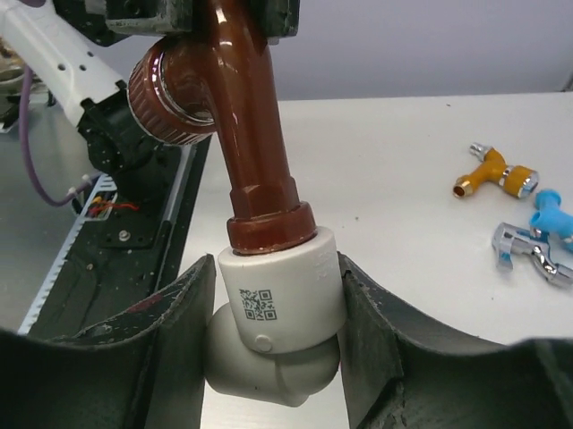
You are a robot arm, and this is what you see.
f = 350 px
### What is the depth value of the orange faucet at pixel [517, 180], in mm? Number only.
446

### For this image, determine the depth of the red-brown faucet at pixel [206, 82]. Answer in mm. Number only.
102

### Not the pixel distance, the real one: how far is the light blue faucet at pixel [550, 219] from the white elbow fitting at pixel [285, 292], in mm? Number only.
404

### the white elbow fitting at pixel [285, 292] how wide
Answer in mm. Number only.
36

### What distance separates the light blue faucet at pixel [550, 219] from the camera, in mm? Number only.
383

